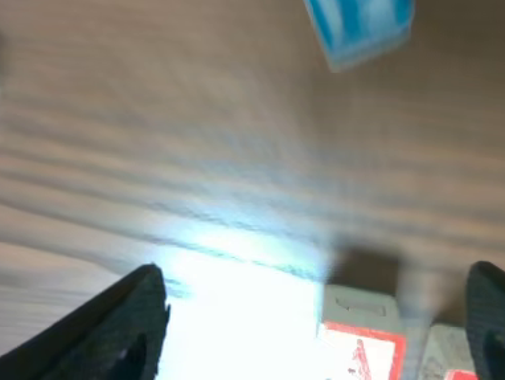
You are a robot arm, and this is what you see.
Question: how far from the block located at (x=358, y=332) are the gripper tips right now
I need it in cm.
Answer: 6.8 cm.

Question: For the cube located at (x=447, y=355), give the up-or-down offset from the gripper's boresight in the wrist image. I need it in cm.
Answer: 6.8 cm down.

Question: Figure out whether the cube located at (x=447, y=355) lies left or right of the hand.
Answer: Right.

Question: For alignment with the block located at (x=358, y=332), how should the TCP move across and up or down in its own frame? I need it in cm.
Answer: 1.7 cm right; 5.4 cm down.

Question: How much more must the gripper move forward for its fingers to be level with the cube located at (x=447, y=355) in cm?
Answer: 4.0 cm.

